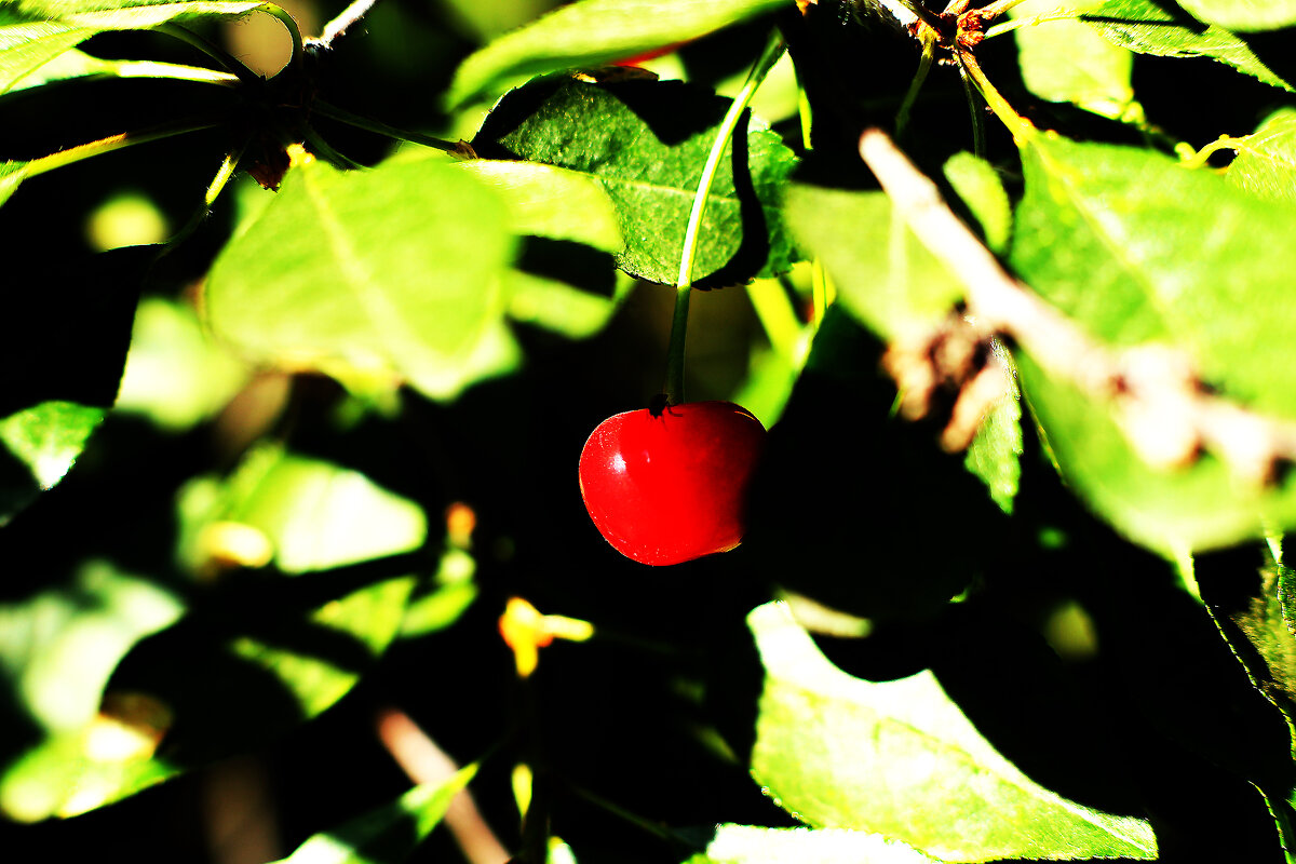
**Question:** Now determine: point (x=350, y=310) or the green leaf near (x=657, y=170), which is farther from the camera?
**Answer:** the green leaf near (x=657, y=170)

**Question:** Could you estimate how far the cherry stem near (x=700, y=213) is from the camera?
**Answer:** 11.1 centimeters

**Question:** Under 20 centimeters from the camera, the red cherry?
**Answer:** yep

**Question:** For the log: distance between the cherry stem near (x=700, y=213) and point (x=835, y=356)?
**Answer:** 2.0 centimeters

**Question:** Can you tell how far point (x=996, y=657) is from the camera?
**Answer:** 12.7 centimeters

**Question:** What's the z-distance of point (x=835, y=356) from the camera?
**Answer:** 10.8 centimeters

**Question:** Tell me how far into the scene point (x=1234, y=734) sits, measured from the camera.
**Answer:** 11.6 centimeters

